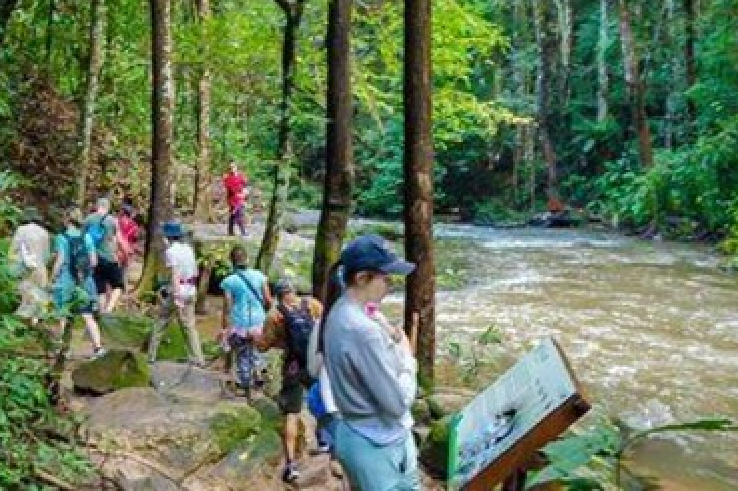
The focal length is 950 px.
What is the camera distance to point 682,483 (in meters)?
8.83

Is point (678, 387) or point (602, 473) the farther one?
point (678, 387)

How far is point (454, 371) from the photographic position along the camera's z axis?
12.4 m

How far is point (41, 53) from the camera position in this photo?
21.6 m

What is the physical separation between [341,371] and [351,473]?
18.8 inches

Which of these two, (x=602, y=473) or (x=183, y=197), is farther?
(x=183, y=197)

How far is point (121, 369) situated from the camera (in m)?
8.77

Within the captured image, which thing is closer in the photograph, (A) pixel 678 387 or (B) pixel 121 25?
(A) pixel 678 387

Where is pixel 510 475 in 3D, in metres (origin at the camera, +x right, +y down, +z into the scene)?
(0.57, 0.95, 3.93)

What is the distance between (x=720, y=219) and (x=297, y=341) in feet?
69.8

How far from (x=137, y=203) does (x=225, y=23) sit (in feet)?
16.6

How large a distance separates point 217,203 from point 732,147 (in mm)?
13783

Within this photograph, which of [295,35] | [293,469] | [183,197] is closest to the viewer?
[293,469]

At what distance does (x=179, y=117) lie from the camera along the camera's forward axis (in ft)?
71.5

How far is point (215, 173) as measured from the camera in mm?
26975

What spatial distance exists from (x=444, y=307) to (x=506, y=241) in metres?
12.0

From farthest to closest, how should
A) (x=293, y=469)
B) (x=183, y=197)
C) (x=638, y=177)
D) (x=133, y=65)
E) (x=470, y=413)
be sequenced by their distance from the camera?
(x=638, y=177)
(x=183, y=197)
(x=133, y=65)
(x=293, y=469)
(x=470, y=413)

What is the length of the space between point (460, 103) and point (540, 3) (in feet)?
58.7

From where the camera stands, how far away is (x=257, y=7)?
19885 mm

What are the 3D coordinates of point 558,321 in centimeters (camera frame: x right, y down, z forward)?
(315, 128, 1615)

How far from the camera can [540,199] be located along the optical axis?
122 feet

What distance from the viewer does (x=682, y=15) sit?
107 ft

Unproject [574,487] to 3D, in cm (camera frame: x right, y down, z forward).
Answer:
(58, 70, 276)
